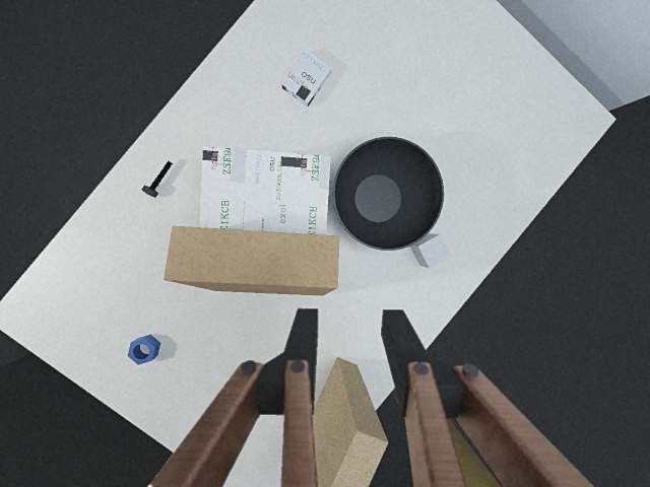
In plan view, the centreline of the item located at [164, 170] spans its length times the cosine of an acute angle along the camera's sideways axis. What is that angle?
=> 55°
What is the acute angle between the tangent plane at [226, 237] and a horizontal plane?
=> 15°
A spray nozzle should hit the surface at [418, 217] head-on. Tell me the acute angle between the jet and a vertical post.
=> 55°
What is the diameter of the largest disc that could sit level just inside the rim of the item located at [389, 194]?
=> 135 millimeters
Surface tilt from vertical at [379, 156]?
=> 40°
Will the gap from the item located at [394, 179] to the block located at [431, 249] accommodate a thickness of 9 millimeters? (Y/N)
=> Y
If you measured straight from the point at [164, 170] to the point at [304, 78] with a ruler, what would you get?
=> 223 millimeters
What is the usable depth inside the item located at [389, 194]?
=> 54 millimeters
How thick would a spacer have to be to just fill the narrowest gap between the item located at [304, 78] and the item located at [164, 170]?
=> 179 millimeters
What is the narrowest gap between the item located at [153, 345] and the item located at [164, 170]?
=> 188 millimeters
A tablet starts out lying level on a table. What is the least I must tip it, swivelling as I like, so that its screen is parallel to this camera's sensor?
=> 5°
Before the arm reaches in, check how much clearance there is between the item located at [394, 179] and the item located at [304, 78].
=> 97 millimeters
